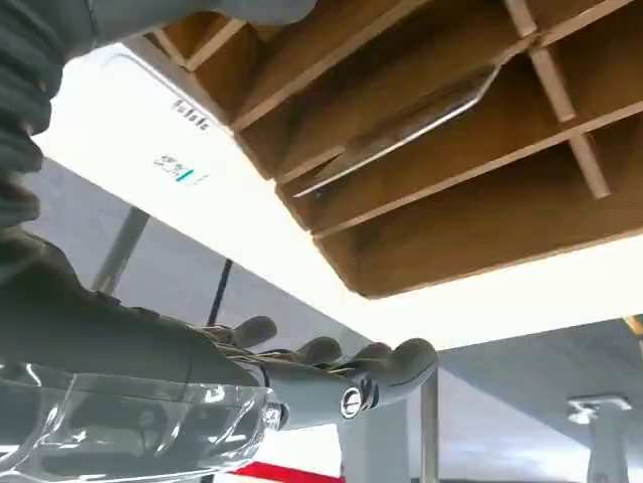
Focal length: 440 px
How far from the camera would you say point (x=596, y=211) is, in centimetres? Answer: The camera is 13.0 cm from point (x=596, y=211).
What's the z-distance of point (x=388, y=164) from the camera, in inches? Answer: Roughly 6.6 in from the viewpoint.
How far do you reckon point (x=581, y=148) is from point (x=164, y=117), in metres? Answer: Estimated: 0.220 m.
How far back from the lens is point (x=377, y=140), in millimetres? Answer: That's 136 mm.
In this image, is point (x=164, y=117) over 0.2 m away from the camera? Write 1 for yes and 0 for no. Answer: 1
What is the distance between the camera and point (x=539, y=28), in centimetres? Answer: Estimated at 11.1 cm.
